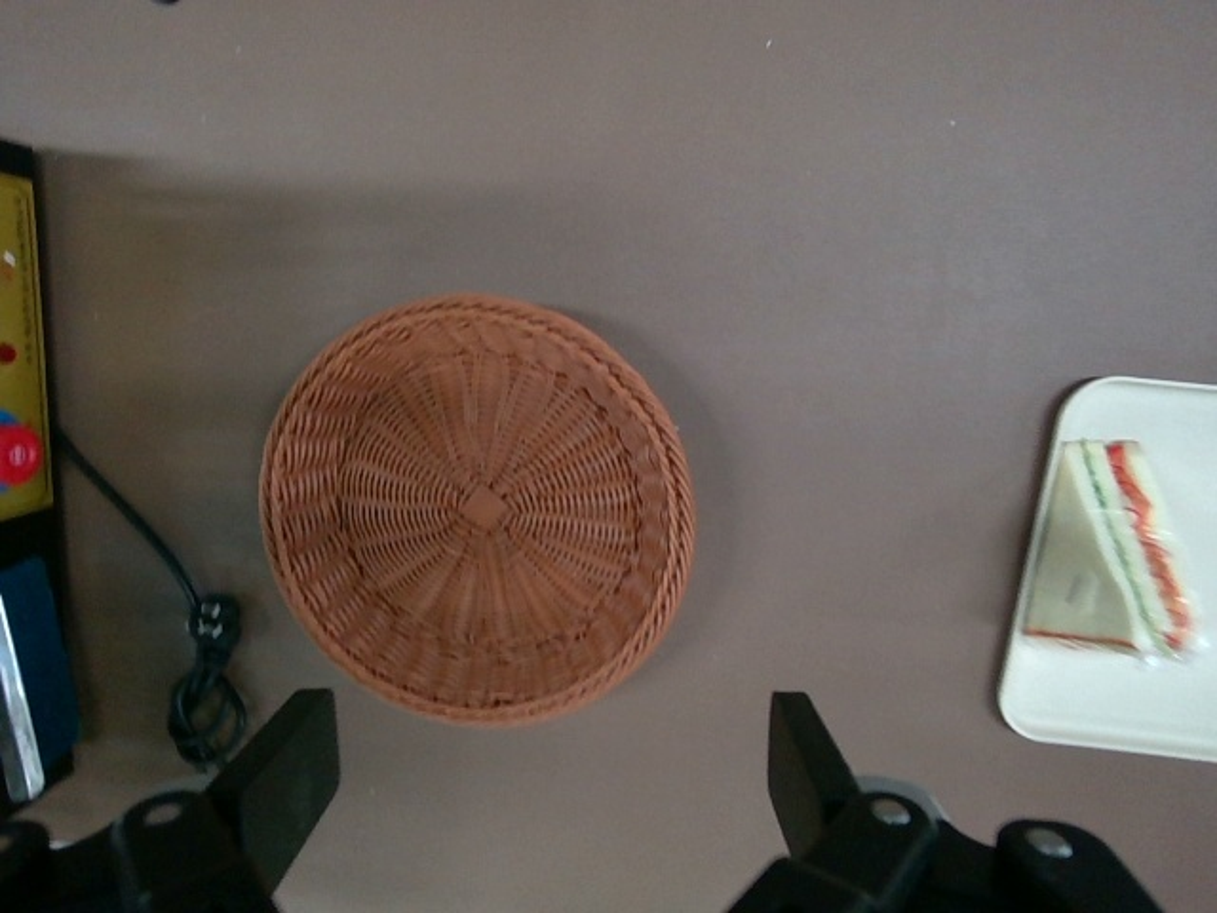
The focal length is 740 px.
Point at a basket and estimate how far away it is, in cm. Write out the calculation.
Position in the image: (480, 493)
Endpoints: (261, 509), (693, 509)
Span in pixels = 693 - 261 = 432 px
Physical span ≈ 29.2 cm
Depth = focal length · physical span / span in pixels = 740 · 29.2 / 432 = 50.0 cm
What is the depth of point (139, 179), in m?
0.518
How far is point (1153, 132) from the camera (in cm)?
46.3
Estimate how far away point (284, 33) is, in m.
0.493
